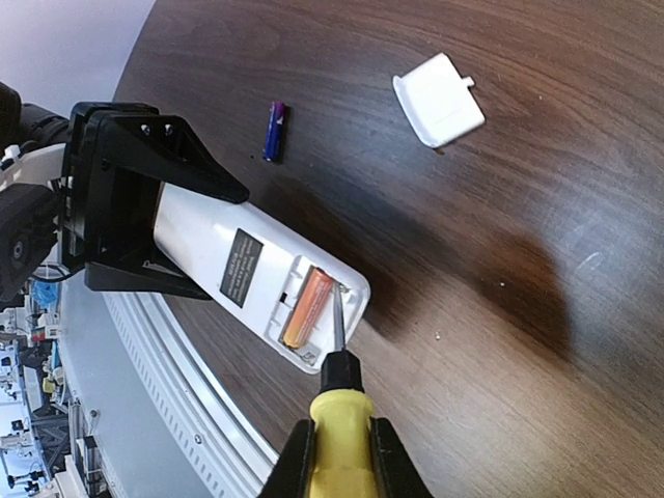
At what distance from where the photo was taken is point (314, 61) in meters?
0.229

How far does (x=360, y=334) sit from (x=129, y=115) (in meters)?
0.172

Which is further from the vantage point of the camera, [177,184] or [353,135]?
[353,135]

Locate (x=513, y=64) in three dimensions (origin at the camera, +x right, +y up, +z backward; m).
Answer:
(0.091, 0.094, -0.151)

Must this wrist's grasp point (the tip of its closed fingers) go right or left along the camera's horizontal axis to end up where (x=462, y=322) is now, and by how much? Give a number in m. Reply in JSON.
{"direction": "right", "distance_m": 0.060}

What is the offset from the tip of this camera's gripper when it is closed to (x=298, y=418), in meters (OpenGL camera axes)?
(-0.028, -0.064, -0.130)

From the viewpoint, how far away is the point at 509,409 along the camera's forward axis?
145 millimetres

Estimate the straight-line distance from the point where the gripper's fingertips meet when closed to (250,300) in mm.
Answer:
88

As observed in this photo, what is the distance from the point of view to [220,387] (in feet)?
0.894

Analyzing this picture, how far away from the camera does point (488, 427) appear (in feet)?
0.493

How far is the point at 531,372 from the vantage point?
5.57 inches

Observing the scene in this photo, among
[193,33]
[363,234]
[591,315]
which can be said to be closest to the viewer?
[591,315]

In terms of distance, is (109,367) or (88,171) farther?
(109,367)

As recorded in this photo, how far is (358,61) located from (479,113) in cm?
9.2

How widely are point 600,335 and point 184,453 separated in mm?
384

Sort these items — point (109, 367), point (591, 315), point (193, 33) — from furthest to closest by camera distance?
point (109, 367), point (193, 33), point (591, 315)

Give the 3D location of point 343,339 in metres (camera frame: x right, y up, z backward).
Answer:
(0.002, -0.033, -0.123)

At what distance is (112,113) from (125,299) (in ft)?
1.067

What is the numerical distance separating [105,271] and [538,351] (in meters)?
0.227

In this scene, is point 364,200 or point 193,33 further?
point 193,33

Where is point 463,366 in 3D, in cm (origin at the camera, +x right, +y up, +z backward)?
(6.3, -6.0, -16.2)

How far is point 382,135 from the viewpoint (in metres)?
0.195

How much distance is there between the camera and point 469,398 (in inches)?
6.22

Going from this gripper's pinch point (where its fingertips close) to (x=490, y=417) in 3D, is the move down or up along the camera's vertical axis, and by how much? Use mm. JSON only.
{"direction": "down", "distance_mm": 31}

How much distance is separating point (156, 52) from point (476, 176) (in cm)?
48.6

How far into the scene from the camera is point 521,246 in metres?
0.149

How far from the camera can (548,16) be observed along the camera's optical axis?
137mm
